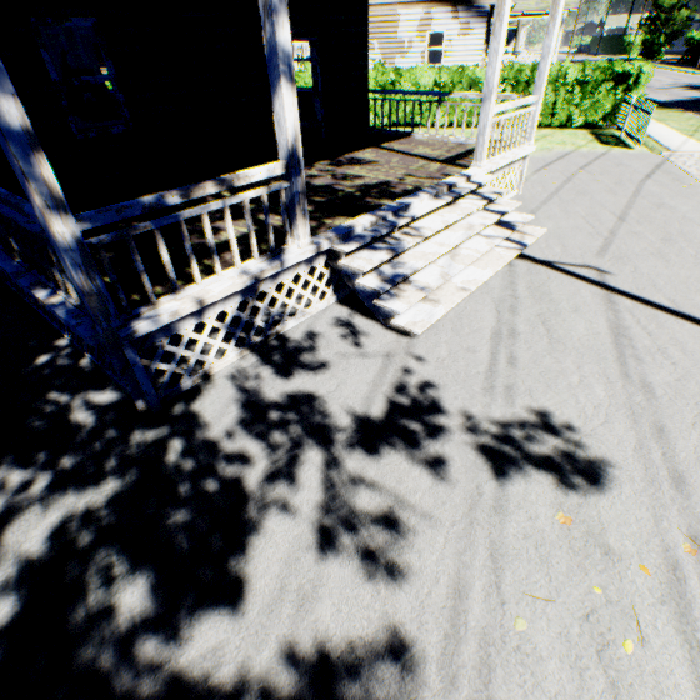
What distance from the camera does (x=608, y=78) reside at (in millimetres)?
15919

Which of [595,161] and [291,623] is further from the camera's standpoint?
[595,161]

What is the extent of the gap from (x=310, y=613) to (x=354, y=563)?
0.46 metres

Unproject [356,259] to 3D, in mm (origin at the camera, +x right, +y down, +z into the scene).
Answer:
(99, -1235, 5570)

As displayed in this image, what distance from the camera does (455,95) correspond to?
10.3 metres

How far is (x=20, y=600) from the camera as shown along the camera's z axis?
2.86m

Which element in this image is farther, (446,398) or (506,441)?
(446,398)

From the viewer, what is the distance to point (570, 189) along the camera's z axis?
10520 mm

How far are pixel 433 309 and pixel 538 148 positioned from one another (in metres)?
12.6

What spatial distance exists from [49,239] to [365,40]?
11.2 m

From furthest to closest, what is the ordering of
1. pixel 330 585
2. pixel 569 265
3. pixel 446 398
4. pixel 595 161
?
1. pixel 595 161
2. pixel 569 265
3. pixel 446 398
4. pixel 330 585

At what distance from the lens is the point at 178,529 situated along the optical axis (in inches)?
129

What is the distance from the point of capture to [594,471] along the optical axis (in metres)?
3.57

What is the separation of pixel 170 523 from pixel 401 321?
3.52 meters

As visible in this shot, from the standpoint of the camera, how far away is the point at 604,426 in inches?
157

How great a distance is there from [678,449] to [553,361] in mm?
1518

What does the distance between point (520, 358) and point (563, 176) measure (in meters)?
9.11

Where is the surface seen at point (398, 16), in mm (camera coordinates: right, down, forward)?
(2662, -18232, 22809)

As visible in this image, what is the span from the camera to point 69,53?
14322mm

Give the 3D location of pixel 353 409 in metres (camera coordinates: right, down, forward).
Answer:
(0.04, 0.65, 4.33)

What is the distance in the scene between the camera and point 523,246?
7.21 m

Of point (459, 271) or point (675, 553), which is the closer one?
point (675, 553)

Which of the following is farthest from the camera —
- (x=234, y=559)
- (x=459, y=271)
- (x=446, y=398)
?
(x=459, y=271)
